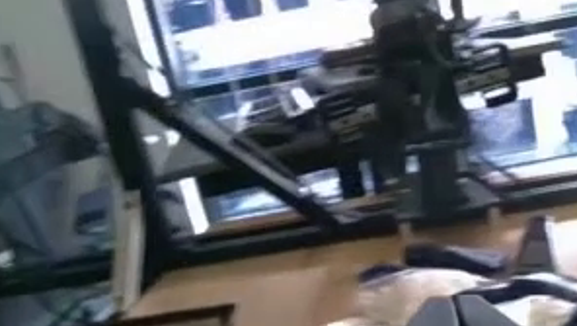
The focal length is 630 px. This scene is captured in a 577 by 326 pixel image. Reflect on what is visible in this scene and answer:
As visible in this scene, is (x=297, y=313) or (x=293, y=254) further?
(x=293, y=254)

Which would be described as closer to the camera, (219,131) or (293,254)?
(293,254)

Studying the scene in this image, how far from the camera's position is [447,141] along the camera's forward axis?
0.722 metres

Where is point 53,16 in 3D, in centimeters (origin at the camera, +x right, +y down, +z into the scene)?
(-121.4, -76.5, 368.1)

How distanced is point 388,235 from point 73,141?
55.2 cm

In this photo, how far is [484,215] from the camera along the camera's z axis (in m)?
0.711

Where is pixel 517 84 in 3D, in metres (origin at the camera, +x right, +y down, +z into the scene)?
(0.213, -0.073, 0.569)

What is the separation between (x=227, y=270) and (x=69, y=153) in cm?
40.7

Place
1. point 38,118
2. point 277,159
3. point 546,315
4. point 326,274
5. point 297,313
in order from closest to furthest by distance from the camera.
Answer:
point 546,315, point 297,313, point 326,274, point 38,118, point 277,159

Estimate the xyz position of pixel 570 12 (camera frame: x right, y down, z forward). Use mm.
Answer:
(1473, -795, 3172)

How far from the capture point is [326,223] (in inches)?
30.23

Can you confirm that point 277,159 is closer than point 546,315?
No

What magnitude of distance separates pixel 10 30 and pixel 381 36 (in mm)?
3539

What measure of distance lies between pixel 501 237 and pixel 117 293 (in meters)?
0.423

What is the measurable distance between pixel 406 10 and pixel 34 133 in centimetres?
62.2

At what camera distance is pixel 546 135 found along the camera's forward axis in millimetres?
3307

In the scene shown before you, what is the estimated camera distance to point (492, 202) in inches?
27.73

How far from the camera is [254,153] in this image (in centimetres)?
83.3

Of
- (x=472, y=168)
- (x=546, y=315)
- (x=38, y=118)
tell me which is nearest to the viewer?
(x=546, y=315)

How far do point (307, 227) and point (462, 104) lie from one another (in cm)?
28.2

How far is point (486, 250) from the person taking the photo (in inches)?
24.55

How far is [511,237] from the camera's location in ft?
2.124

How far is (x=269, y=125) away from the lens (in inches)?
46.93
